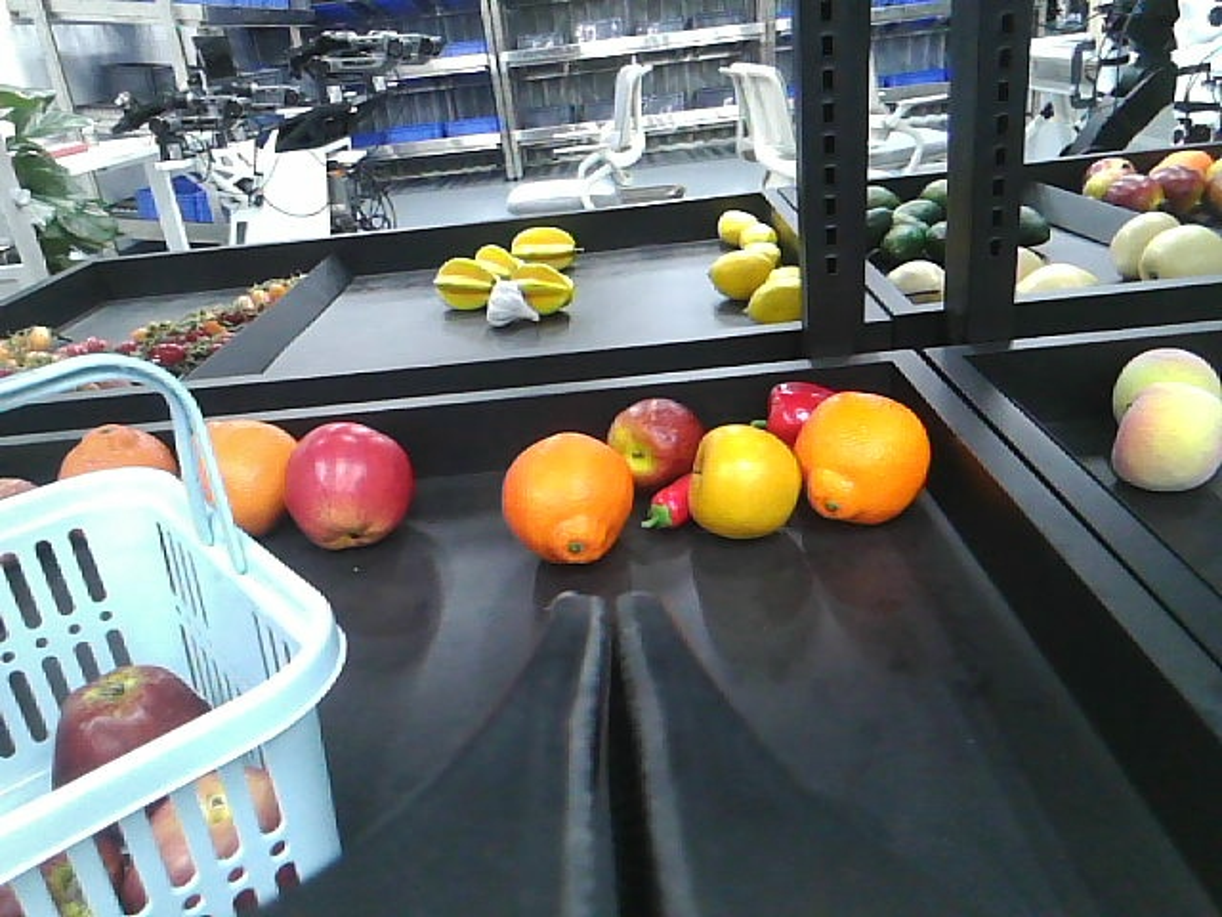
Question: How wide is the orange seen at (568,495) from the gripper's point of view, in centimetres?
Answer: 9.1 centimetres

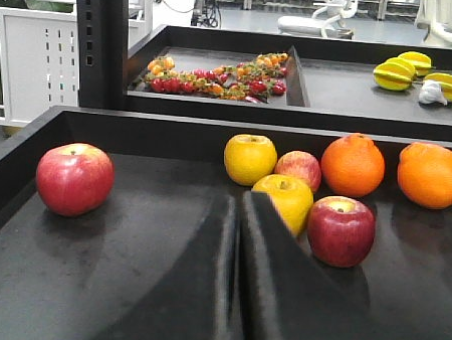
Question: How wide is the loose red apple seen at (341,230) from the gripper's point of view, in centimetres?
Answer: 7.8 centimetres

